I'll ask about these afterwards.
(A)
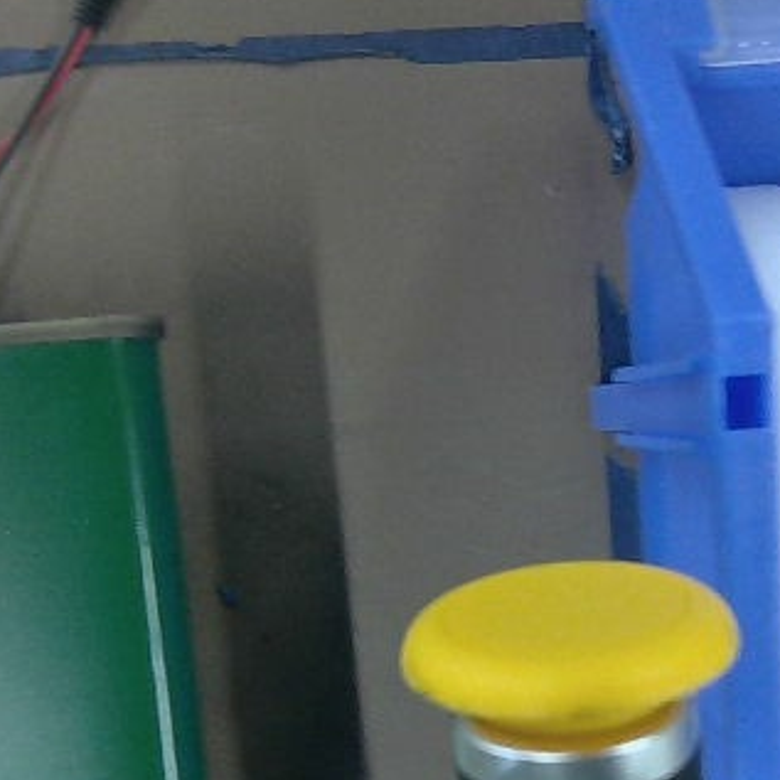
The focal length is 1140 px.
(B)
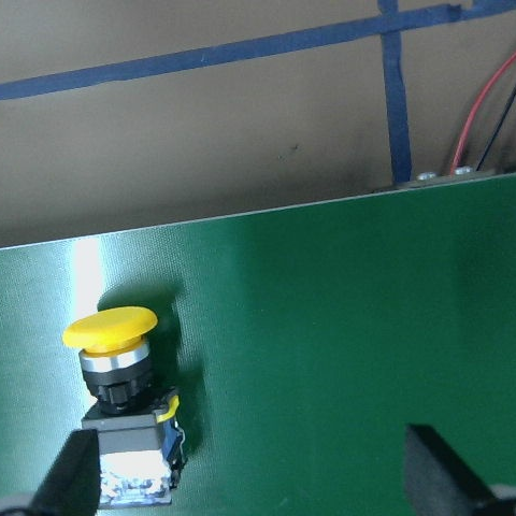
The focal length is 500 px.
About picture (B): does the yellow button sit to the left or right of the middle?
Left

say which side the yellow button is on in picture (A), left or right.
Right

